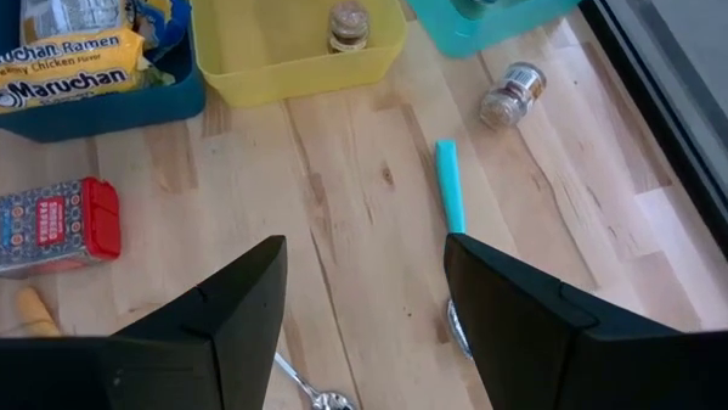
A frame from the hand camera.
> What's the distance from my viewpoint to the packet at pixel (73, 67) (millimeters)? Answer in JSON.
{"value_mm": 285}
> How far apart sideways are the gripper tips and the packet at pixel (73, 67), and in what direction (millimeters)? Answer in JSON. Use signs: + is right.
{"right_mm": -203}
